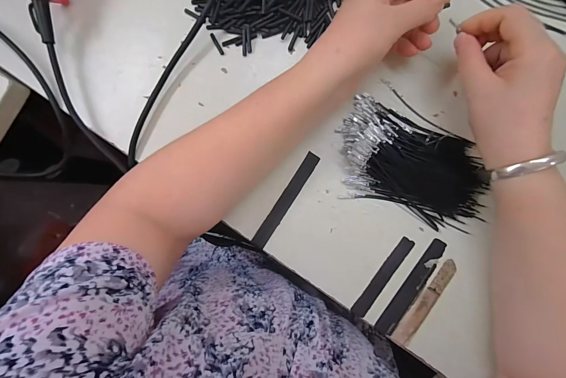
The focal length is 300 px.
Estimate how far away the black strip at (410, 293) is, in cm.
31.4
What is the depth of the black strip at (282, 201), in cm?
32.2
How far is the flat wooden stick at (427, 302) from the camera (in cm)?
31.3
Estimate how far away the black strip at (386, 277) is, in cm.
31.6
